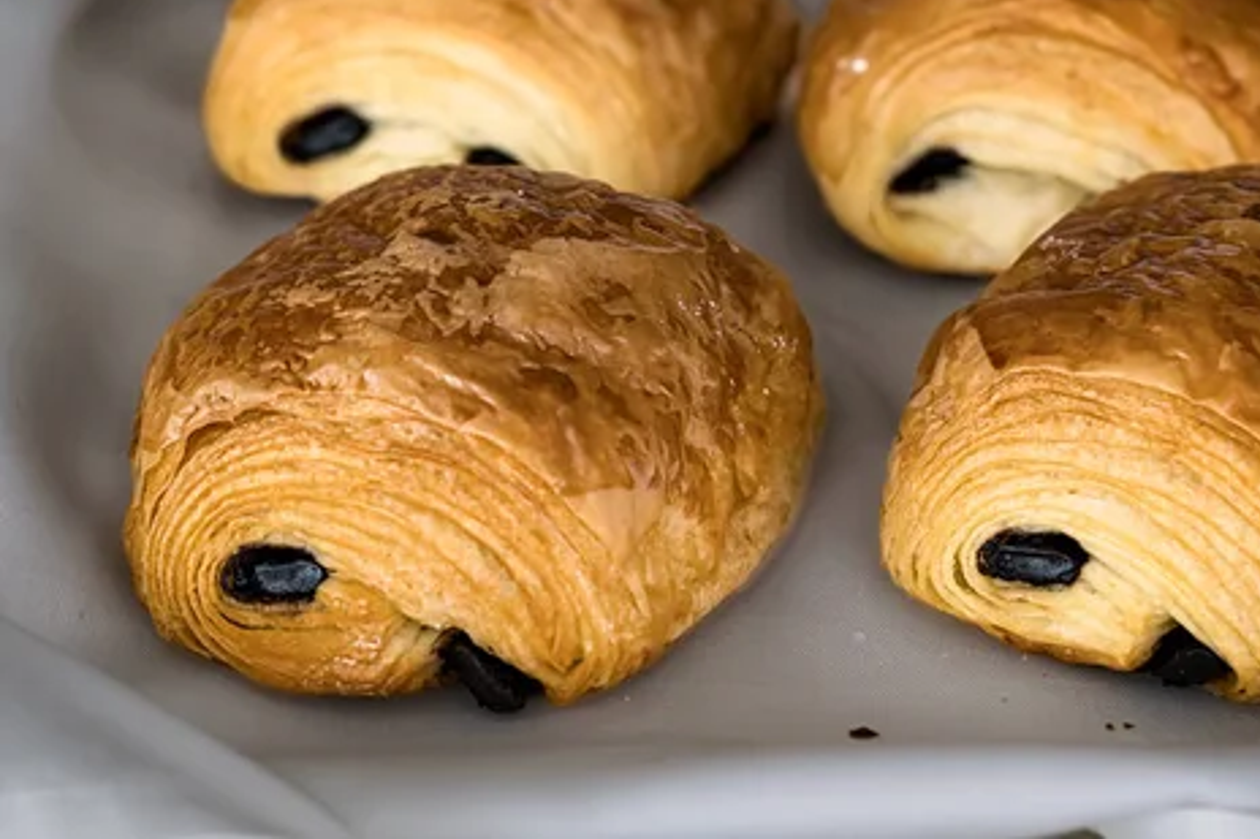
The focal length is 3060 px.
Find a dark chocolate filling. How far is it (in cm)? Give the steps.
Pixel: (1033, 557)
Opposite edges: (978, 555), (1090, 560)
Span in the image = √((1090 − 978)² + (560 − 555)²) = 112 px
Actual span ≈ 1.4 cm
Distance = focal length × actual span ÷ span in the image = 3060 × 1.4 ÷ 112 = 38.2 cm
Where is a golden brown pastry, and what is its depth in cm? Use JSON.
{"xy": [1242, 449], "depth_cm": 37.9}
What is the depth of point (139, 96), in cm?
51.6
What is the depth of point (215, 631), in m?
0.395
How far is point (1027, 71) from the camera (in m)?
0.465
